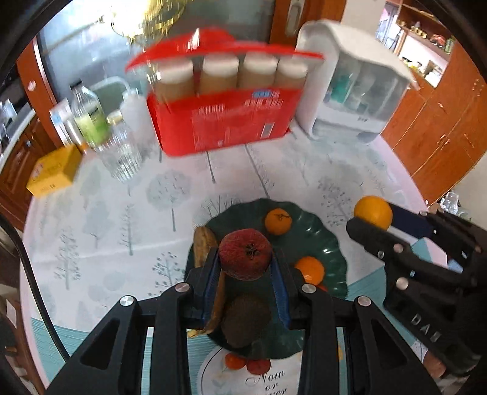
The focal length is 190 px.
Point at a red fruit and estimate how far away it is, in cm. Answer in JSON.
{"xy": [244, 251], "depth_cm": 10.6}
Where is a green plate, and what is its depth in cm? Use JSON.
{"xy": [308, 238], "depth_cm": 28.7}
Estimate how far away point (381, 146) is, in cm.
47.1
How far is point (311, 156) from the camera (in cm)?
39.6
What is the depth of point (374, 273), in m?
0.27
